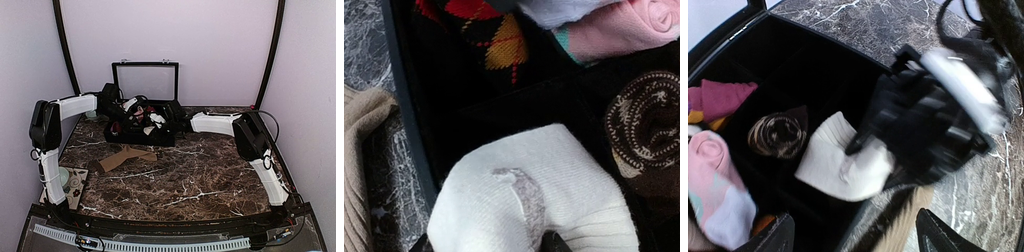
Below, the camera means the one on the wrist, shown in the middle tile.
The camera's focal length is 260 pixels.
(1) what move, relative to the hand itself, reaches the black box seen at <407, 121>
A. right by 1.3 inches / down by 1.6 inches / forward by 1.1 inches
B. right by 1.3 inches / up by 1.6 inches / forward by 1.1 inches
C. left by 1.3 inches / down by 1.6 inches / forward by 1.1 inches
D. left by 1.3 inches / up by 1.6 inches / forward by 1.1 inches
Solution: D. left by 1.3 inches / up by 1.6 inches / forward by 1.1 inches
(2) What vertical jog, in the gripper's frame, puts the fingertips in line with the argyle sock seen at <473, 17>?
A. down by 3.0 inches
B. up by 3.0 inches
Solution: B. up by 3.0 inches
(3) The distance from the gripper fingertips to the brown patterned roll seen at <650, 121> is what?
A. 0.9 inches
B. 2.1 inches
C. 3.1 inches
D. 1.4 inches
Solution: C. 3.1 inches
(4) Lateral offset, tool tip to the argyle sock seen at <473, 17> (inches)?
Solution: left by 0.4 inches
(5) So how far away from us is the argyle sock seen at <473, 17> in this picture?
A. 5.3 inches
B. 3.5 inches
Solution: A. 5.3 inches
